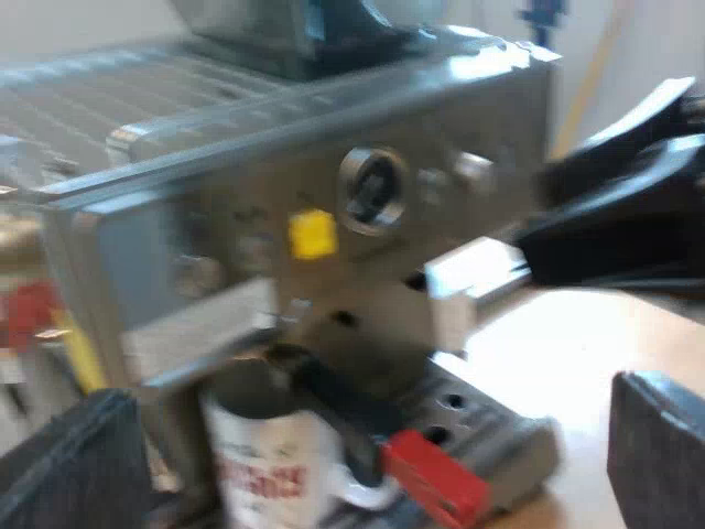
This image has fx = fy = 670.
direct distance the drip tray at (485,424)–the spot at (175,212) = 33.1 centimeters.
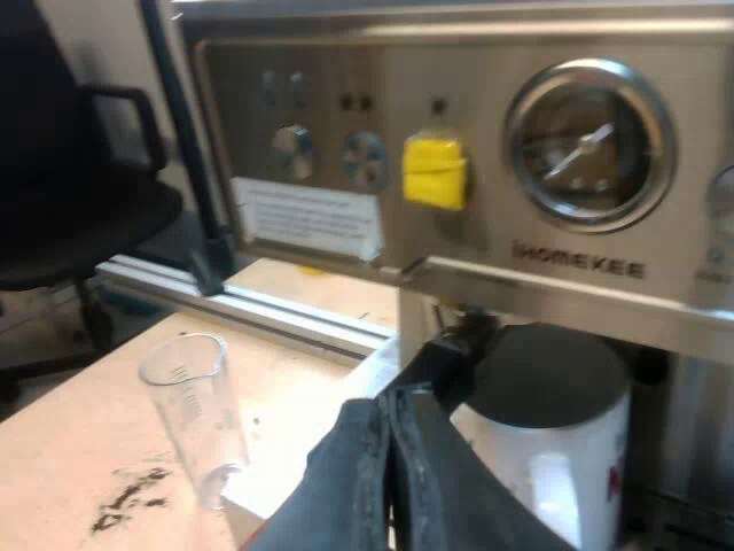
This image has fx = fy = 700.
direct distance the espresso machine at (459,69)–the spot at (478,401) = 15.9 centimeters.
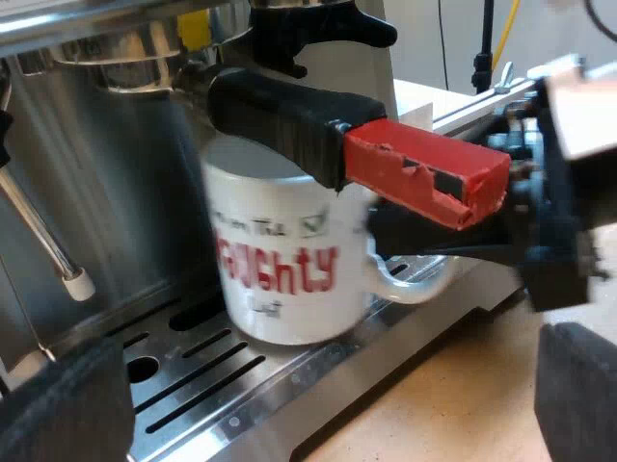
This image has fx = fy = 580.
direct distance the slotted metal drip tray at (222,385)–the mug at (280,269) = 6.8 centimeters.
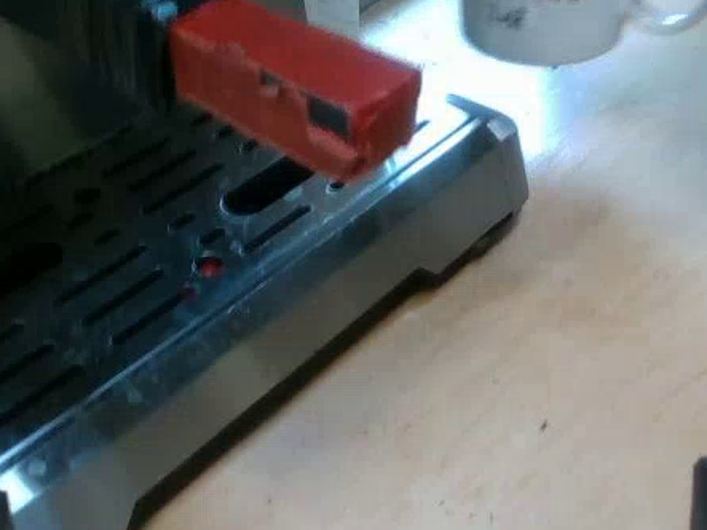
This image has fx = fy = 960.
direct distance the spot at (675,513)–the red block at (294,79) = 22.8 centimeters.
